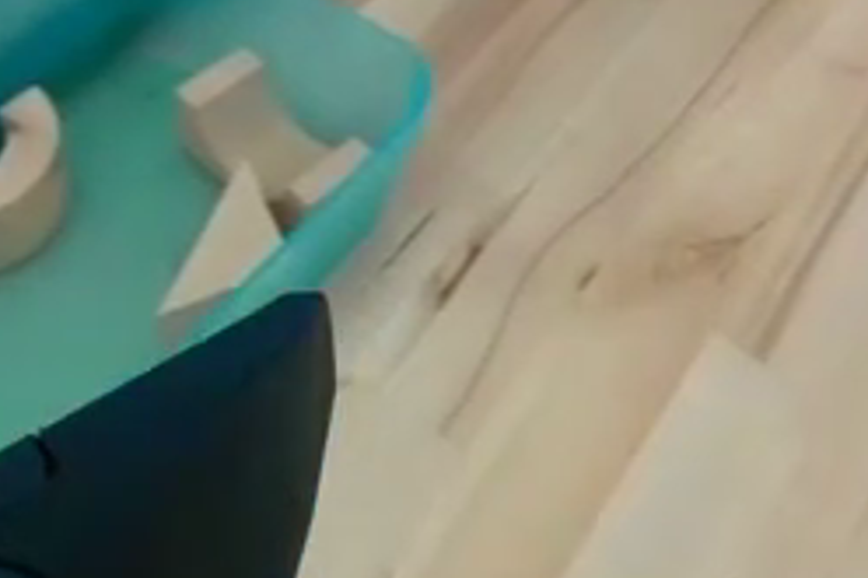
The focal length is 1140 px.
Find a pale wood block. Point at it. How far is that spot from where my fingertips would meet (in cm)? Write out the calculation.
Where the fingertips would meet: at (658, 344), depth ≈ 11.0 cm
Pale wood block: at (236, 120), depth ≈ 36.7 cm
Ahead = object depth - fingertip depth = 36.7 - 11.0 = 25.7 cm
Right of the fingertips ≈ -11.3 cm
Down from the fingertips ≈ -2.7 cm
Straight-line distance = √(ahead² + right² + down²) = √(25.7² + (-11.3)² + (-2.7)²) = 28.2 cm
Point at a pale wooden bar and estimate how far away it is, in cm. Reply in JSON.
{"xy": [677, 555], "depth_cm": 33.6}
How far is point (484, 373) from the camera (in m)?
0.358
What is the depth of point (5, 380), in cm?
32.1
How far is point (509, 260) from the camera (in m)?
0.384
